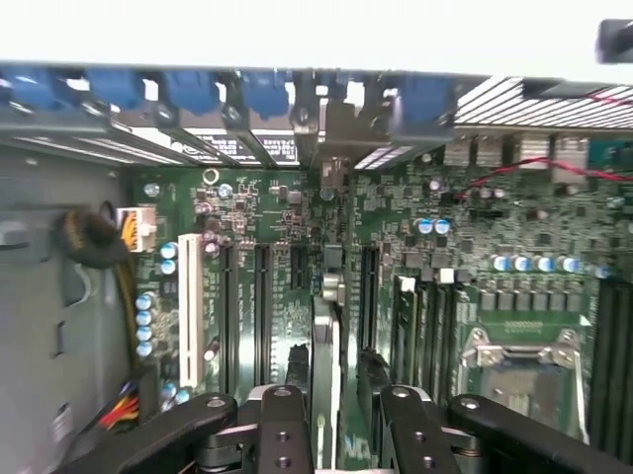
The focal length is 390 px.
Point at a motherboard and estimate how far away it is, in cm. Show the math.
Pixel: (469, 257)
Edge pixels: (138, 328), (599, 286)
Apparent span = √((599 − 138)² + (328 − 286)²) = 463 px
True span ≈ 27.4 cm
Depth = focal length × true span / apparent span = 390 × 27.4 / 463 = 23.1 cm
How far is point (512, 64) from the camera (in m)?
0.074
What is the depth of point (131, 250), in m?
0.201
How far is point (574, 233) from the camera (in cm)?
22.9
